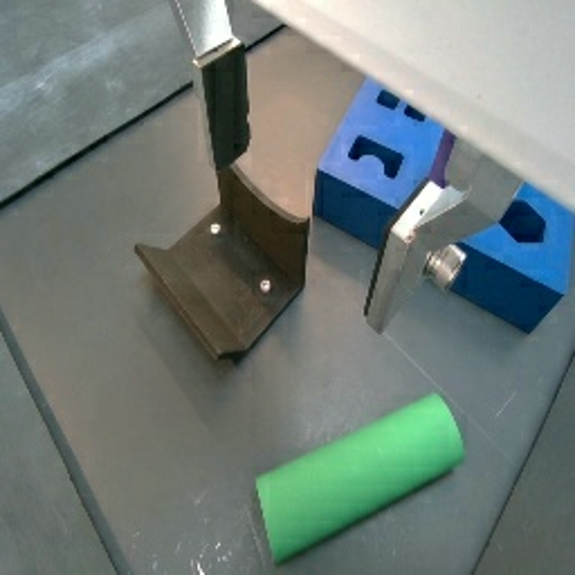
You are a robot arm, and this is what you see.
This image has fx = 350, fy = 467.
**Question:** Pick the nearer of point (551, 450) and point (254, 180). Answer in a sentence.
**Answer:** Point (551, 450) is nearer the lens.

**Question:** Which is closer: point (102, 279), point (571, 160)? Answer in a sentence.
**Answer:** It's point (571, 160).

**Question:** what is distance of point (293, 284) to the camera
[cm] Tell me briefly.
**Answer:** Close to 33.9 cm.

